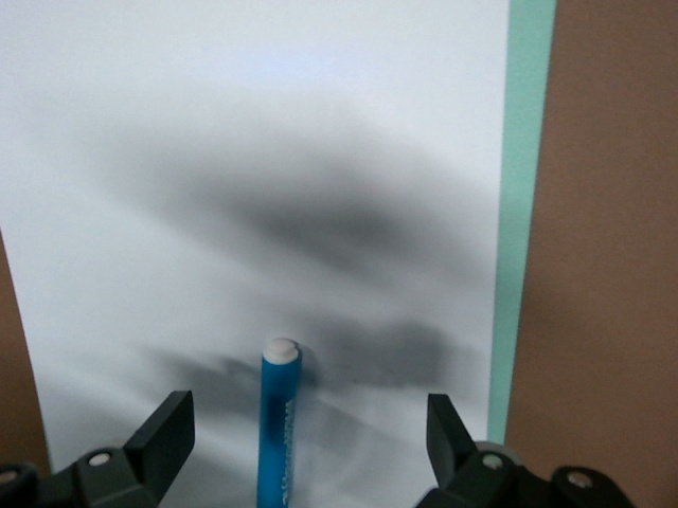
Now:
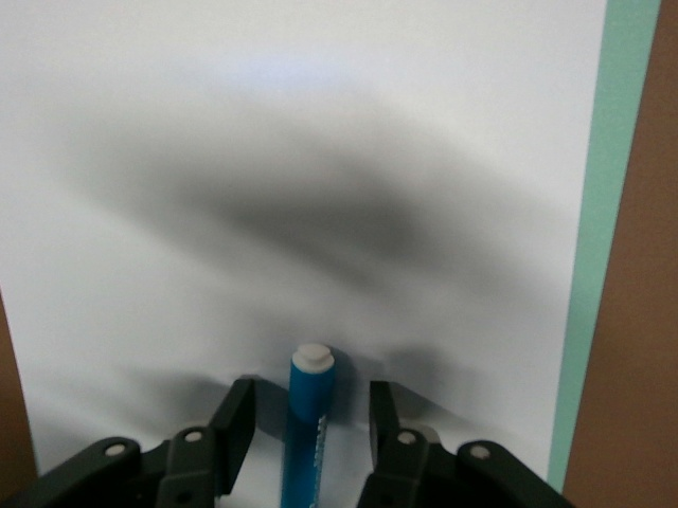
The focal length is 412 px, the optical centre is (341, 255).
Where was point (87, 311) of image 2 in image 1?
[88, 289]
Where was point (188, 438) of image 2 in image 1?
on the gripper
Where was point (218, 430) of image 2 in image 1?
on the gripper
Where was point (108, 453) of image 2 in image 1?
on the gripper
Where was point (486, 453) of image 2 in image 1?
on the gripper
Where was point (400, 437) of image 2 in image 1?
on the gripper
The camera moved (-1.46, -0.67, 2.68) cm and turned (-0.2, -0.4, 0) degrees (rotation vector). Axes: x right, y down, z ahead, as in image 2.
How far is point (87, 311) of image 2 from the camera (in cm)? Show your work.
Same point in image 1: (88, 289)
Lens distortion: small
Corrected for the turn = (88, 289) rotated by (0.2, 0.4, 0) degrees = (92, 287)
Parallax in y = 287 − 311 = -24 px
Pixels from centre = 287 − 255 = 32 px
Depth = (focal length × move down − pixels from centre × move ahead) ÷ parallax = (412 × (-0.67) − 32 × 2.68) ÷ (-24) = (-276.04 − 85.76) ÷ (-24) = -361.8 ÷ (-24) = 15.1 cm
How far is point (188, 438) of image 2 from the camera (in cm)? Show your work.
Same point in image 1: it moves with the camera, so can't triangulate
Depth by eye ≈ 11.5 cm
